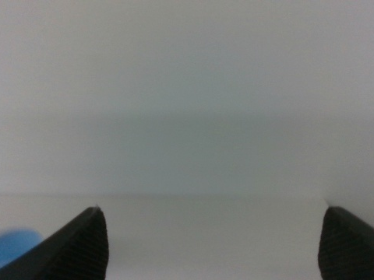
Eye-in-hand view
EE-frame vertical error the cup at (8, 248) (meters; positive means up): -0.219
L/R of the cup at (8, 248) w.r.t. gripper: left
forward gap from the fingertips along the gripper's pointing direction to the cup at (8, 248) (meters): 0.282
